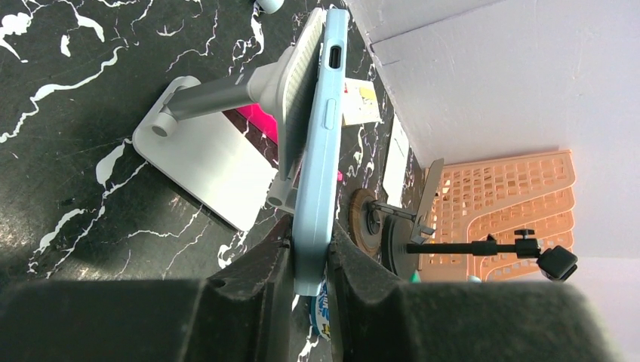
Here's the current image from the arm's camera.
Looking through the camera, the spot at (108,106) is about 183 millimeters away.
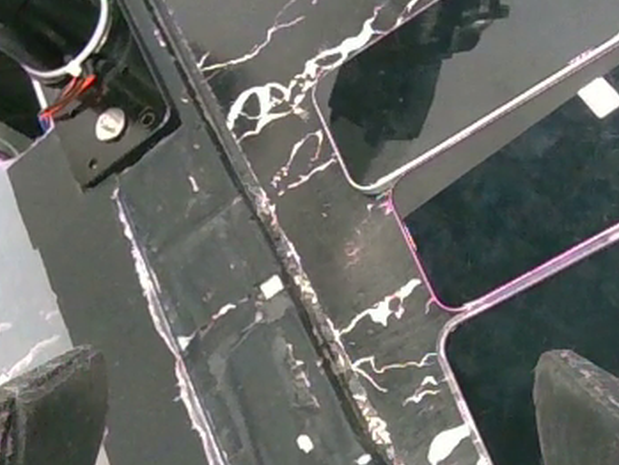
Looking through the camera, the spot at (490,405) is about 292 millimeters away.
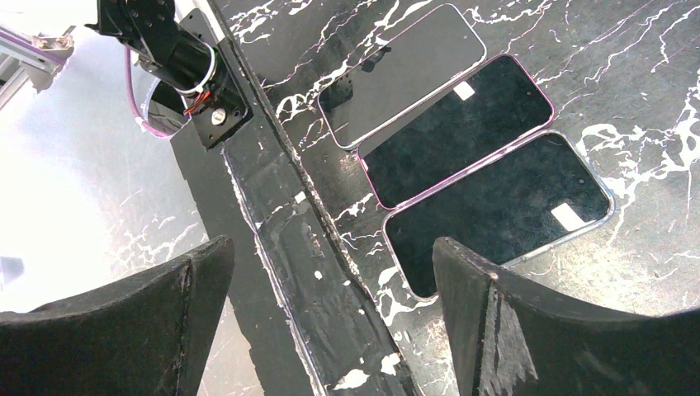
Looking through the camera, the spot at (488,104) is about 277 millimeters away.
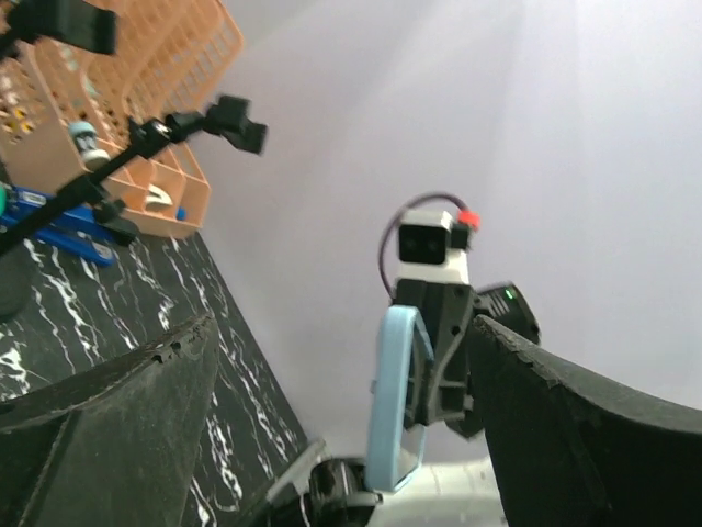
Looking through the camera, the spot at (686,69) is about 767 millimeters away.
